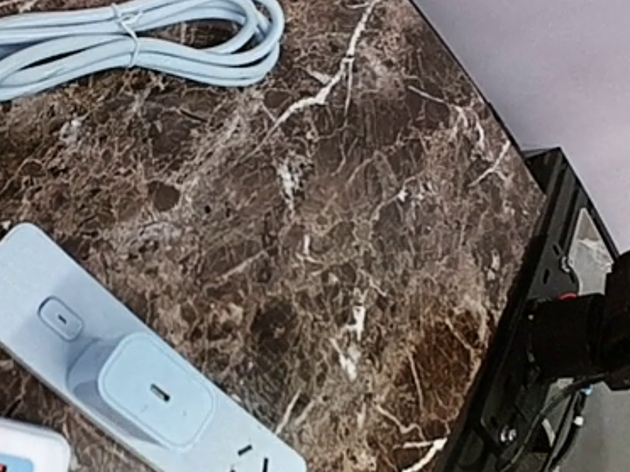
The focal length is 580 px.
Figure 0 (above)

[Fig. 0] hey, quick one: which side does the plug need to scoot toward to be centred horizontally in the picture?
right
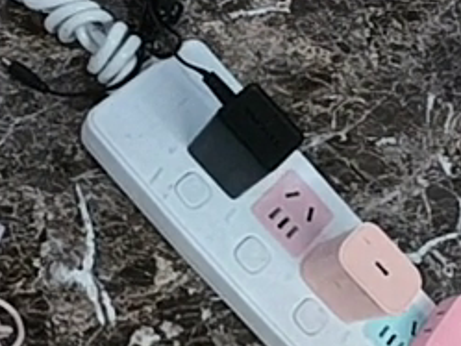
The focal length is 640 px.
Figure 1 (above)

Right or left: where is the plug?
right
